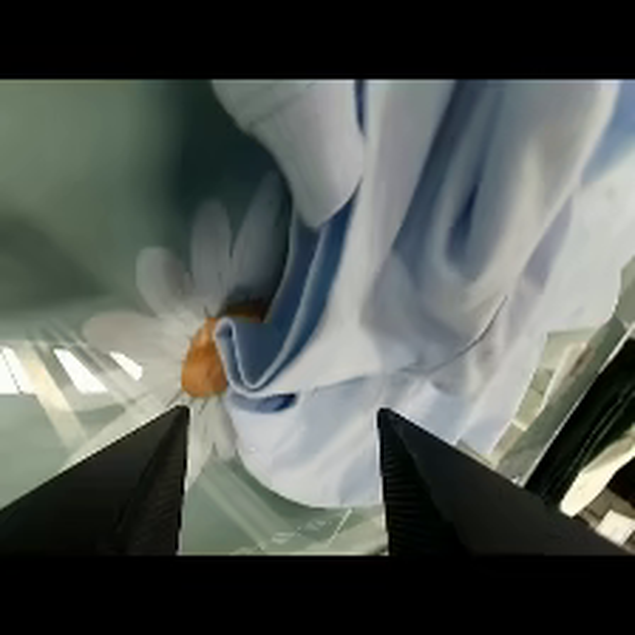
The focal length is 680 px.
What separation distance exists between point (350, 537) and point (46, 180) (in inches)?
13.14

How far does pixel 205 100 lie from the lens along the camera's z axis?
0.530ft

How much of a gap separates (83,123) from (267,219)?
0.230 ft

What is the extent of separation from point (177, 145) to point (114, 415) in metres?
0.081

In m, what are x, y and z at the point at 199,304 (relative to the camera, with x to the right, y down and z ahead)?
(-0.028, -0.007, 0.199)

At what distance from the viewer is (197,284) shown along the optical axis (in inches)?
7.61

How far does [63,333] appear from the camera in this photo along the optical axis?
0.167 meters

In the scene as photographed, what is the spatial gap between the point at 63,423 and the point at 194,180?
7.4cm

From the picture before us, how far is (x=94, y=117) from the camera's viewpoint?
14.3 cm

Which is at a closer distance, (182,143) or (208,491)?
(182,143)

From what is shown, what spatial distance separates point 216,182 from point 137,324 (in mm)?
44

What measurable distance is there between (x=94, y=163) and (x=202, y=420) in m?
0.109

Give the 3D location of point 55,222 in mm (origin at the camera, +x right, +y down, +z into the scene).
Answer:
(-53, -23, 149)

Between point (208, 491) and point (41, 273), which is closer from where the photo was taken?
point (41, 273)

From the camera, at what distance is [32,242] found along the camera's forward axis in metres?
0.148

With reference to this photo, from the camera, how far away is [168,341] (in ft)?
0.647

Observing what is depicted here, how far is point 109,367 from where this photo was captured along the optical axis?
0.185m

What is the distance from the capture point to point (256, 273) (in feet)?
0.691

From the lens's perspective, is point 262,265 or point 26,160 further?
point 262,265

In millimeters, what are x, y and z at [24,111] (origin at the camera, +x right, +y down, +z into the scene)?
(-52, -42, 131)

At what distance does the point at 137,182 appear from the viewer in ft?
0.523
